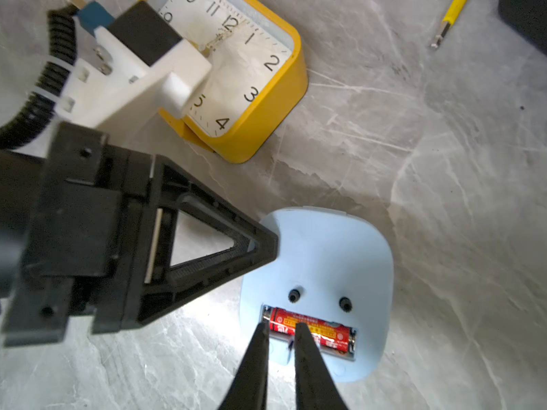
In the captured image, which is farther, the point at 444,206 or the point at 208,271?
the point at 444,206

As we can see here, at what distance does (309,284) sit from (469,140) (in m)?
0.150

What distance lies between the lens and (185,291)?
0.348ft

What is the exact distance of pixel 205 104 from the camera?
182mm

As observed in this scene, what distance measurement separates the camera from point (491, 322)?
5.76 inches

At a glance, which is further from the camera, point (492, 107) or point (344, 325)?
point (492, 107)

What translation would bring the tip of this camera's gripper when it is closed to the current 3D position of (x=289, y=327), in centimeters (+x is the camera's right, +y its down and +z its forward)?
(0.6, 1.6, 4.0)

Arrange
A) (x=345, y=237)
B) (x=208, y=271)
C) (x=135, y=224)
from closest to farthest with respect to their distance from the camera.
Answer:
1. (x=135, y=224)
2. (x=208, y=271)
3. (x=345, y=237)

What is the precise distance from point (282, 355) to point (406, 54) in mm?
221

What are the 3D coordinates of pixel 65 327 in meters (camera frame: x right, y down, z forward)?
(-0.064, 0.035, 0.073)

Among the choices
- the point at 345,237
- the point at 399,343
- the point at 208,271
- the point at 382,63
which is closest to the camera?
the point at 208,271

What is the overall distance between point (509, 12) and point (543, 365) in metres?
0.219

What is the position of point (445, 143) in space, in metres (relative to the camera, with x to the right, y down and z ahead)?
(0.126, -0.042, 0.165)

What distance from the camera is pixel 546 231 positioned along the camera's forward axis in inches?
5.71

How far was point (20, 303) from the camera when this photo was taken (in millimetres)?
69

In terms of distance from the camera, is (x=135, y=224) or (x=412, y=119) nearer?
(x=135, y=224)

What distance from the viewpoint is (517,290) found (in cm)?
14.5

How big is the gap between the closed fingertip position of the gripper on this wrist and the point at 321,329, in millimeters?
48

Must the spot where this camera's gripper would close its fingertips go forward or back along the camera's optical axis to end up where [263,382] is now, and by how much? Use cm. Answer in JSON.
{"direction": "back", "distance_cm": 2.7}

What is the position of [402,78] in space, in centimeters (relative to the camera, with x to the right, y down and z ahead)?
(10.1, -9.2, 17.7)

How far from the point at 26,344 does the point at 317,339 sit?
4.77 inches

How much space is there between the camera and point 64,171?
3.10 inches

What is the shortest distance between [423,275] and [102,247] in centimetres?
18.4

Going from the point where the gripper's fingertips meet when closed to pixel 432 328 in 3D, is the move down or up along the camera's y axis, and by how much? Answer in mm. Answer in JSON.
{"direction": "down", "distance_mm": 28}

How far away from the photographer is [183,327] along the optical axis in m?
0.195

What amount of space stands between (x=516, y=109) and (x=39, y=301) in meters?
0.271

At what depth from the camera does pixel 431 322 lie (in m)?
0.154
